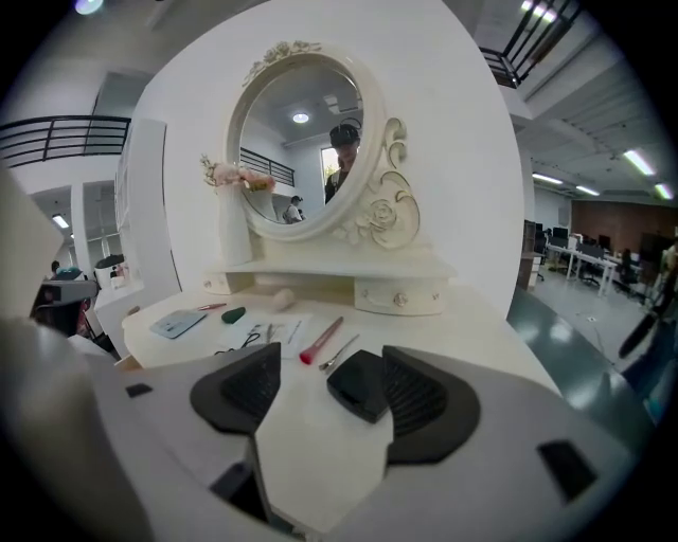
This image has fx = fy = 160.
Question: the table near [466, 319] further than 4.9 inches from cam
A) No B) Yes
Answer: B

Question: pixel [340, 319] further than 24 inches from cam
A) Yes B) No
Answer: B

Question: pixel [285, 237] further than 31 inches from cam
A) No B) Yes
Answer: A

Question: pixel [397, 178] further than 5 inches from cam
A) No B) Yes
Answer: B

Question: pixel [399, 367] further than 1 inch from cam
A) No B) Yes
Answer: B

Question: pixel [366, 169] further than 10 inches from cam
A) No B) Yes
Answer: B

